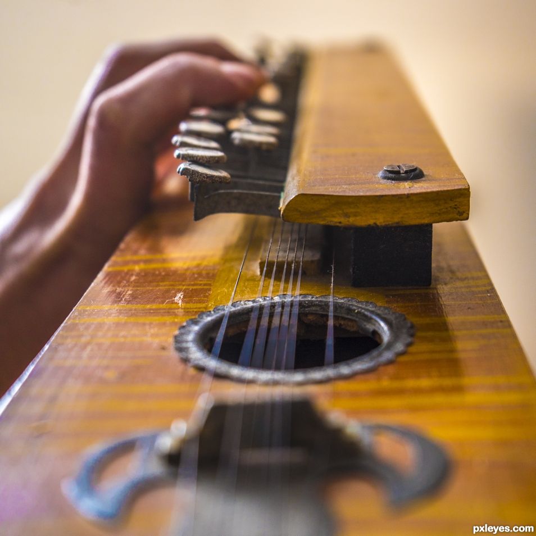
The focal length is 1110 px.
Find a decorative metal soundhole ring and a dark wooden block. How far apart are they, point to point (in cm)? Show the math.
Decorative metal soundhole ring: pixel (308, 304), depth ≈ 34.8 cm
Dark wooden block: pixel (391, 256), depth ≈ 36.2 cm
Difference across the image ≈ 3.2 cm
Depth difference = 36.2 - 34.8 = 1.4 cm
Distance = √(difference across the image² + depth difference²) = √(3.2² + 1.4²) = 3.5 cm
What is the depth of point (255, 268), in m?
0.384
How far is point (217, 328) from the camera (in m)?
0.337
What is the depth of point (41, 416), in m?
0.288
